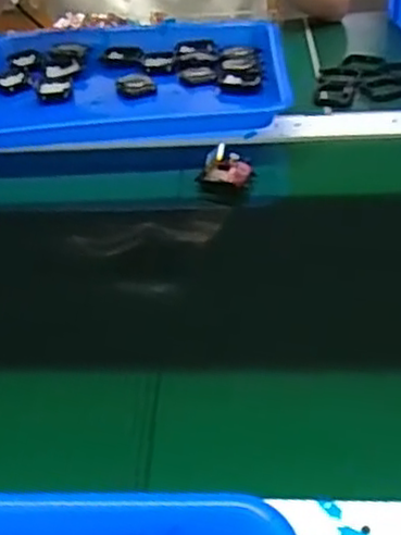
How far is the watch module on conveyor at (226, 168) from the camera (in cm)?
64.7
